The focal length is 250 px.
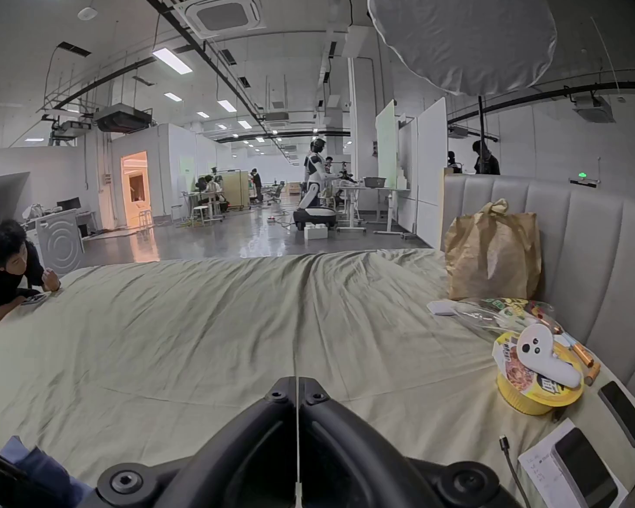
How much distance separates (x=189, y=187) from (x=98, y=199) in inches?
110.26

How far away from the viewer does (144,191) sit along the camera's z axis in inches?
235.97

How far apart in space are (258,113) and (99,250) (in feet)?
19.48

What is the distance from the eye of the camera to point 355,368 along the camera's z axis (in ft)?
1.26

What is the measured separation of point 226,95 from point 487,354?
8.02 meters

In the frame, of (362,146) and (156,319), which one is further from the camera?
(362,146)

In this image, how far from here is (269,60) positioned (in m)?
5.41

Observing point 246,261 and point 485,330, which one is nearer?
point 485,330

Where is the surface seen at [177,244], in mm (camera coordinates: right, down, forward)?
(-2403, -203, 3827)

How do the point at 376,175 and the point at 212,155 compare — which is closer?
the point at 376,175

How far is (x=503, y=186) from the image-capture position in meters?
0.65

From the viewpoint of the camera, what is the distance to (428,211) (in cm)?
294.7

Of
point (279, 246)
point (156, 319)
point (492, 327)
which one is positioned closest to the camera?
point (492, 327)

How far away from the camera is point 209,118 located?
6534 mm

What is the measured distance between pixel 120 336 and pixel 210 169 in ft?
24.82

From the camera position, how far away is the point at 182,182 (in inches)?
245.36

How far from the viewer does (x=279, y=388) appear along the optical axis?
90 millimetres

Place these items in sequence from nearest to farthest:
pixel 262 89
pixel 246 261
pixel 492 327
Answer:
1. pixel 492 327
2. pixel 246 261
3. pixel 262 89

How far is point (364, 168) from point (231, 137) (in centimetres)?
414.0

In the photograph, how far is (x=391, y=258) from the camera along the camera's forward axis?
0.96 m

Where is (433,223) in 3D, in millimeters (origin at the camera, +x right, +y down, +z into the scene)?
(1398, -382, 2776)

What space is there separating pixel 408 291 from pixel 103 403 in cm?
75.0

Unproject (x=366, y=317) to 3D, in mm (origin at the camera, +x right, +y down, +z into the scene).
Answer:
(113, 144, 543)
